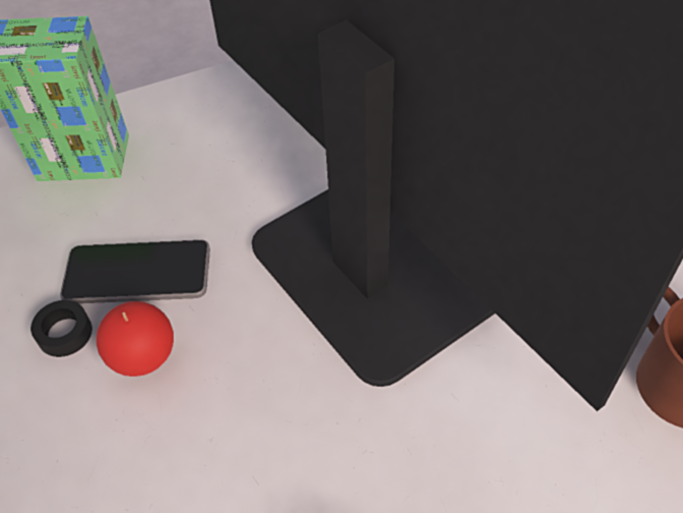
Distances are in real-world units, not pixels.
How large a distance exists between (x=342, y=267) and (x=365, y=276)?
4.6cm

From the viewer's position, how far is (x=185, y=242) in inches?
30.91

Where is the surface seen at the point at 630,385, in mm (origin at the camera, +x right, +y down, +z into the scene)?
(255, 113, 683)

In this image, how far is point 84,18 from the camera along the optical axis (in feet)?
2.494

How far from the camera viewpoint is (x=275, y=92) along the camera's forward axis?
736 mm

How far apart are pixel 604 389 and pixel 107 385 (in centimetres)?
42.8

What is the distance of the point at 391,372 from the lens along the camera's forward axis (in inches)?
27.06

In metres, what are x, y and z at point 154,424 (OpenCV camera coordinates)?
(-0.162, 0.146, 0.675)

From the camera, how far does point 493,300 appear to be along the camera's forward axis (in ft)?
1.927

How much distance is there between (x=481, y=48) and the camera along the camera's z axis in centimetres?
44.7

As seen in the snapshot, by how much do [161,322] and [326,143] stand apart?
21.4 centimetres

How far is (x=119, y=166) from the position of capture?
2.784 ft

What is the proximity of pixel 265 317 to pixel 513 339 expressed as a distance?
0.233 metres

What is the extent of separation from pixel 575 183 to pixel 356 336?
0.319 m

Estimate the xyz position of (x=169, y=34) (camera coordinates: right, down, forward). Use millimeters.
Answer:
(-499, -644, 2253)

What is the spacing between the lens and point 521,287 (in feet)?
1.782

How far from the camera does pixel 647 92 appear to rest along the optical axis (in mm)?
361
